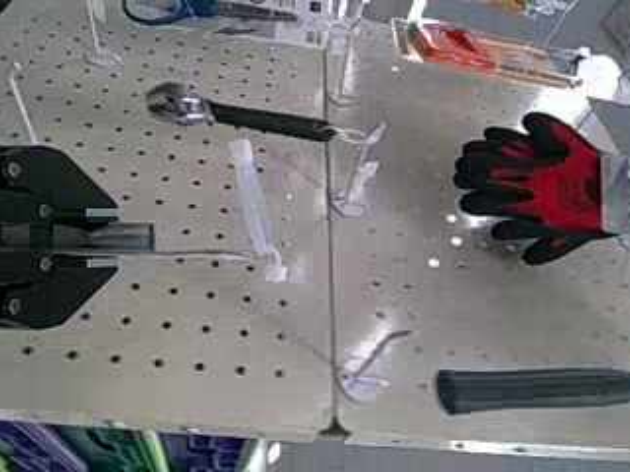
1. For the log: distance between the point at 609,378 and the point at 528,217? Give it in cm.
15 centimetres
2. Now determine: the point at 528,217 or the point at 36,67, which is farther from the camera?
the point at 36,67
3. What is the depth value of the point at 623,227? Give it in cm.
38 centimetres
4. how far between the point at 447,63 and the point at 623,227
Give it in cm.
23 centimetres
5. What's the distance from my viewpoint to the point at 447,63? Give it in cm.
45 centimetres
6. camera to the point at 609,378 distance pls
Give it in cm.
28 centimetres
